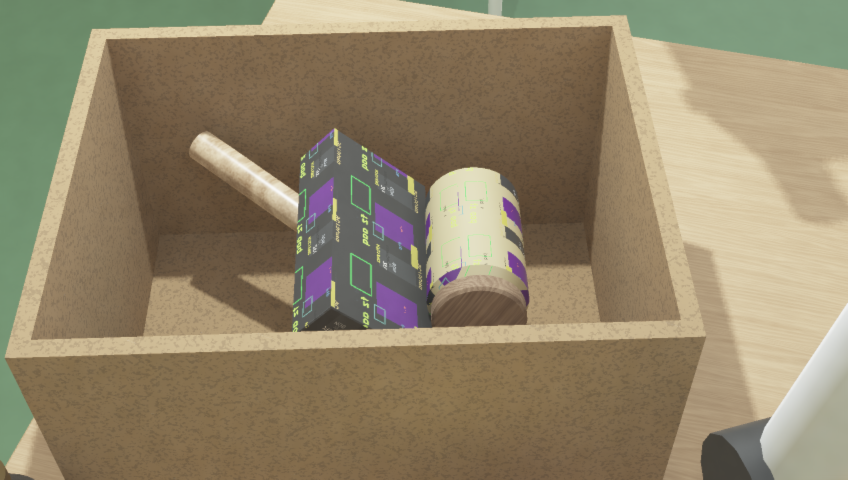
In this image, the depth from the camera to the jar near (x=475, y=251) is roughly 755 mm.
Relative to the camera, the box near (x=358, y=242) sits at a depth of 764 mm.
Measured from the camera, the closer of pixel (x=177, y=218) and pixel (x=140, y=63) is pixel (x=140, y=63).
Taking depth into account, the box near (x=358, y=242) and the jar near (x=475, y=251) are 81 mm apart.
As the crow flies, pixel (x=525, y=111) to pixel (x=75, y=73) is 1703 mm.
